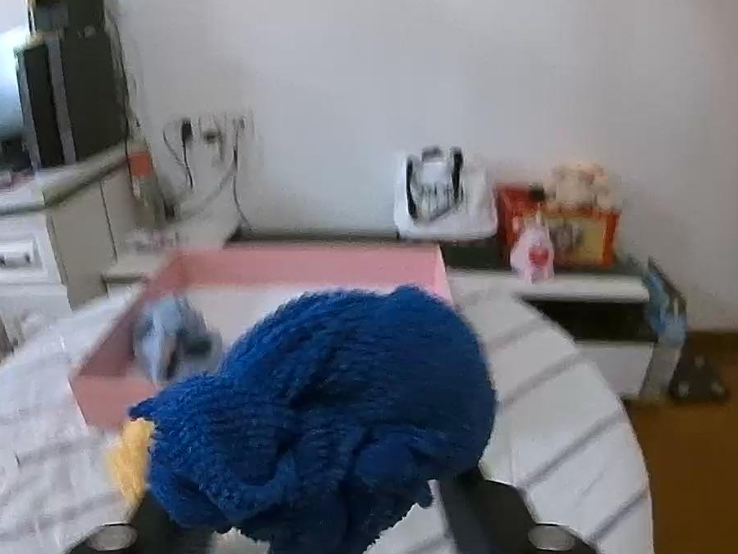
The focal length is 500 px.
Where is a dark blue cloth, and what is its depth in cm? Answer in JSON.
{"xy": [350, 398], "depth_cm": 9.1}
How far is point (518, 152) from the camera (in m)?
1.467
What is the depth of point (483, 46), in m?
1.315
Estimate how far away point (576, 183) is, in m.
1.342
